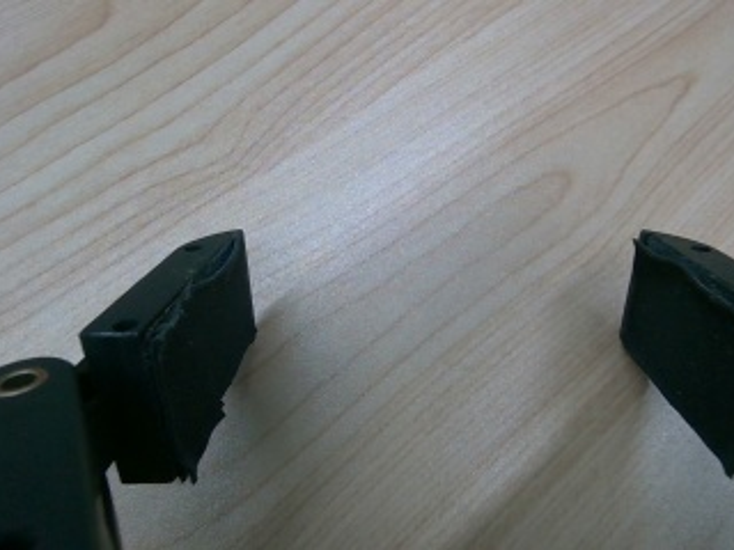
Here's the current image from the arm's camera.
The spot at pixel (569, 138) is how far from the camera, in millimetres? Its depth is about 120 millimetres.
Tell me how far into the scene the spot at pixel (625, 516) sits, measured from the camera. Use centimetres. Roughly 8.5 centimetres from the viewpoint.
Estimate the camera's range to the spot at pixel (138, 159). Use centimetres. Estimated at 12.5 centimetres.
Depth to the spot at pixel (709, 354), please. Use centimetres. It's about 6.6 centimetres away.
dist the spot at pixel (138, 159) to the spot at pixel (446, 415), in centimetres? roughly 9.4 centimetres
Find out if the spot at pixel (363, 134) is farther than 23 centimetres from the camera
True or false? false
